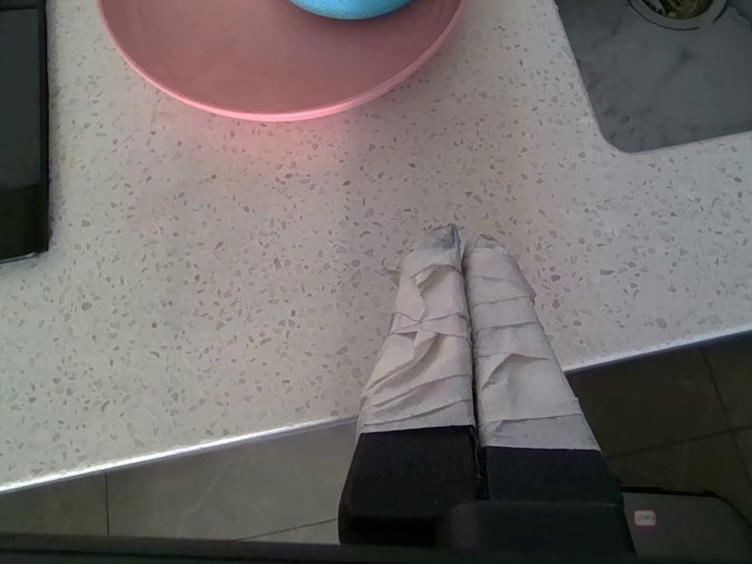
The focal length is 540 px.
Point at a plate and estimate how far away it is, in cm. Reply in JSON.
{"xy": [245, 58], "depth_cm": 29.8}
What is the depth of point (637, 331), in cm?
26.3
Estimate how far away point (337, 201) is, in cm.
28.3
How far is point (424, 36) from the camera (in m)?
0.291
